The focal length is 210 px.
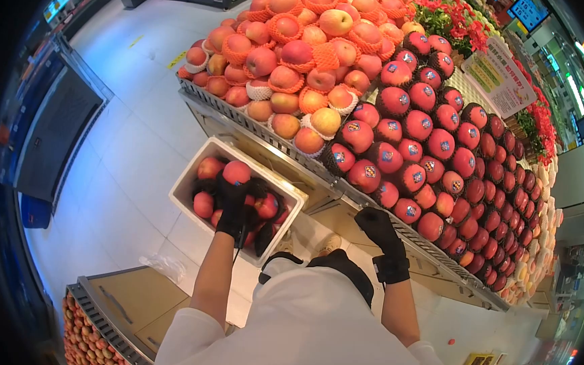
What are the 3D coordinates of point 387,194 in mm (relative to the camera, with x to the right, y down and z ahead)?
(291, 36, 588)

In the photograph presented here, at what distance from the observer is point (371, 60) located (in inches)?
20.11

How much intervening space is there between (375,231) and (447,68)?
24.08 inches

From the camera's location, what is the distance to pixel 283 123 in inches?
23.51

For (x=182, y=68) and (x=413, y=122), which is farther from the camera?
(x=182, y=68)

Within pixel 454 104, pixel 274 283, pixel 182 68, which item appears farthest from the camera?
pixel 182 68

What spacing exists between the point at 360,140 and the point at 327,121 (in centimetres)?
10.8

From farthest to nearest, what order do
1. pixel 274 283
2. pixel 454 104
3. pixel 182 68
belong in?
pixel 182 68 > pixel 454 104 > pixel 274 283

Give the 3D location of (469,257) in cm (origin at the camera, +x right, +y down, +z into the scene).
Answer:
(67.5, 29.0, 54.3)

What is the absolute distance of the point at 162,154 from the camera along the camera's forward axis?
172.2 centimetres

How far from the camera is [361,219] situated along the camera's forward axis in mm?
498

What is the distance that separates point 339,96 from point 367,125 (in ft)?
0.382

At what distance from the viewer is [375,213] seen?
0.481m

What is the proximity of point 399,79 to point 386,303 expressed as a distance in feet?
2.015

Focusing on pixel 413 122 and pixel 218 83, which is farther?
pixel 218 83

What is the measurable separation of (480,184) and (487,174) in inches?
3.92

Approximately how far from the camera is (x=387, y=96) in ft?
1.741

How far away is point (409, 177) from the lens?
536 millimetres

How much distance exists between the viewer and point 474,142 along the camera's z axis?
49.4 centimetres

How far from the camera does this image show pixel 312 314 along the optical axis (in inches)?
11.20

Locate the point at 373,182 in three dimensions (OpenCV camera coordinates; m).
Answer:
(0.239, -0.002, 0.580)

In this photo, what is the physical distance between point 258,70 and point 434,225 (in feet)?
2.354
